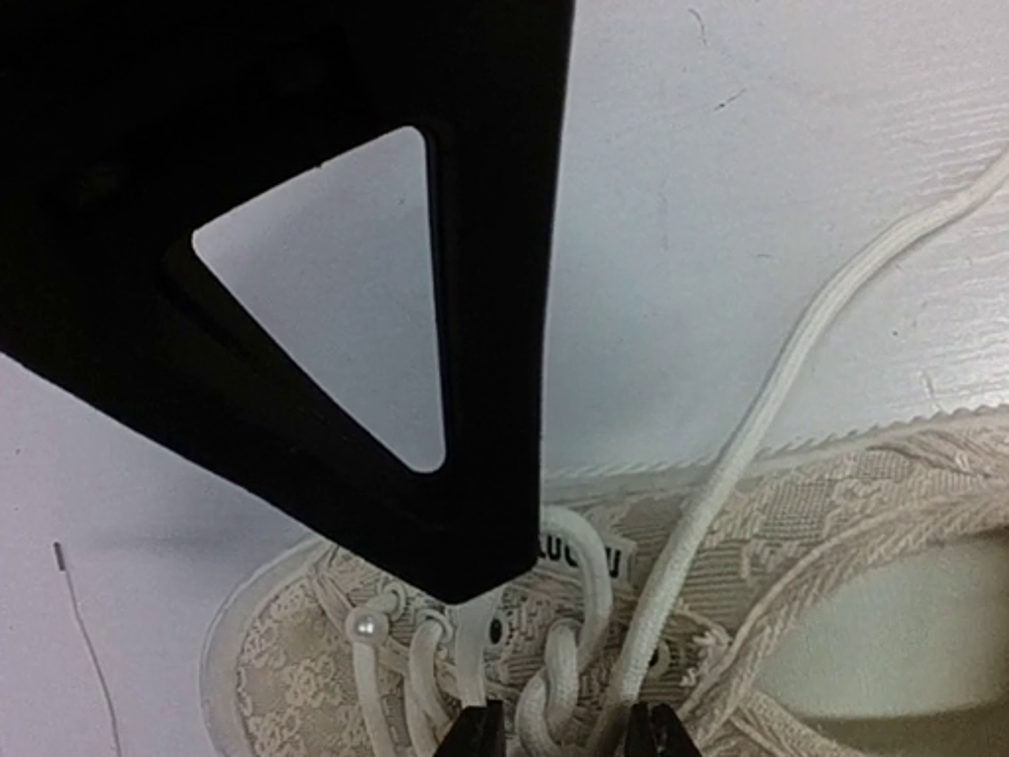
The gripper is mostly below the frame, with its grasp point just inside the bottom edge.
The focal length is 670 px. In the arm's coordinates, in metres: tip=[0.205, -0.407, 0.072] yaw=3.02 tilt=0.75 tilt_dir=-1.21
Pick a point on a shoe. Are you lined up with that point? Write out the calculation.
Shoe: pixel (921, 631)
Spot straight below the gripper: (588, 720)
Error right in the picture ~ 0.053 m
Error up in the picture ~ 0.011 m
Picture right, in the arm's axes = (cos(yaw), sin(yaw)) = (cos(3.02), sin(3.02)) = (-0.993, 0.121)
Picture up, in the arm's axes = (-sin(yaw), cos(yaw)) = (-0.121, -0.993)
Move = error right * picture right + error up * picture up = 0.053 * (-0.993, 0.121) + 0.011 * (-0.121, -0.993) = (-0.054, -0.005) m
Goal = tip + move = (0.205, -0.407) + (-0.054, -0.005) = (0.151, -0.412) m
Distance to move = sqrt((-0.054)**2 + (-0.005)**2) = 0.054 m
Lined up (within 0.02 m)? 0.054 >= 0.02, so no
